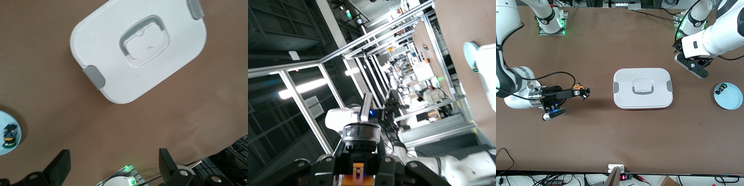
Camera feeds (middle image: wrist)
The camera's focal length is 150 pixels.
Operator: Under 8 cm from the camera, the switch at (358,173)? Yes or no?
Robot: No.
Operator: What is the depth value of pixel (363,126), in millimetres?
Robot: Somewhere near 142 mm.
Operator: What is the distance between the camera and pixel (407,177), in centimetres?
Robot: 10.3 cm, roughly.
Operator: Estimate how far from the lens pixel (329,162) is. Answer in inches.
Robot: It's about 4.4 in away.
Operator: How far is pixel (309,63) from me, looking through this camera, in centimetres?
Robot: Around 136.5 cm.
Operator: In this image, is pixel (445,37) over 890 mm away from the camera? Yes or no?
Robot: Yes.
